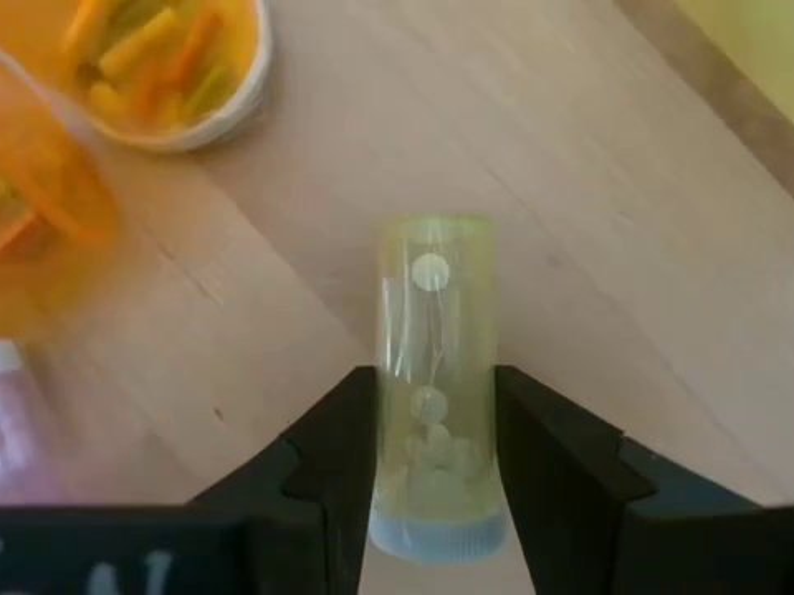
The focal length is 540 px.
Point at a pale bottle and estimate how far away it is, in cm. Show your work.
Pixel: (432, 380)
Edges: (439, 215), (439, 561)
Span in the image = 561 - 215 = 346 px
Physical span: about 6.8 cm
Distance from the camera = focal length * physical span / span in the image = 540 * 6.8 / 346 = 10.6 cm
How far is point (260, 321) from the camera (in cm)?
11.3
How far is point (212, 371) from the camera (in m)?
0.11
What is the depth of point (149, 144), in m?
0.11
